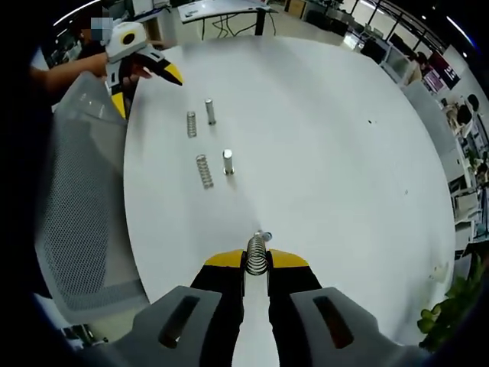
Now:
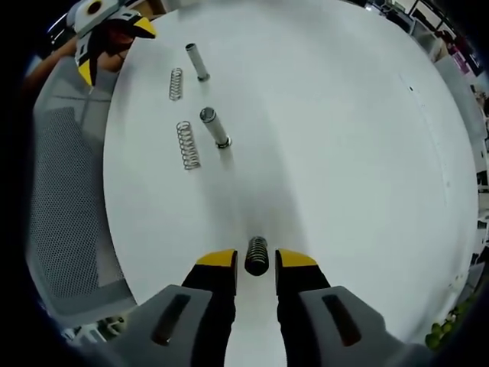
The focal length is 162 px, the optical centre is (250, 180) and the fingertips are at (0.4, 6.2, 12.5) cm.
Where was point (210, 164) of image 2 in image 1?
[221, 185]
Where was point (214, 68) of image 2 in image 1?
[221, 114]
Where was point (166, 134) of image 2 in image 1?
[184, 164]
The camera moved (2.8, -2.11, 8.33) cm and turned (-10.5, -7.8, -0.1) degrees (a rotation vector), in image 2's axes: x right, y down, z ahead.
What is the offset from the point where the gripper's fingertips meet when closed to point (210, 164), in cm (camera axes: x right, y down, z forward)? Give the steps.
In image 1: (221, 185)
Lens distortion: small
Corrected for the turn = (221, 185) rotated by (10.5, 7.8, 0.1) degrees = (243, 155)
Shift in x = 243 - 210 = 33 px
Pixels from centre = 243 - 250 = -7 px
Depth = (focal length · move right - pixels from centre · move ahead) / shift = (162 · 2.8 - (-7) · 8.33) / 33 = (453.6 - (-58.31)) / 33 = 511.91 / 33 = 15.5 cm
Right of the camera ≈ -3.9 cm
Down from the camera ≈ -1.7 cm
From the fingertips = (right, down, depth) - fingertips = (-3.9, -1.7, 15.5) - (0.4, 6.2, 12.5) = (-4.3, -7.9, 3.0) cm
Between the fingers? no
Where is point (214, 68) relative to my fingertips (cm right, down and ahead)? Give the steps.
In image 1: (221, 114)
Lens distortion: too large to triangulate
Estimated depth ≈ 17.5 cm
Right of the camera ≈ -4.9 cm
Down from the camera ≈ -15.0 cm
From the fingertips = (right, down, depth) - fingertips = (-4.9, -15.0, 17.5) - (0.4, 6.2, 12.5) = (-5.3, -21.2, 5.0) cm
Between the fingers? no
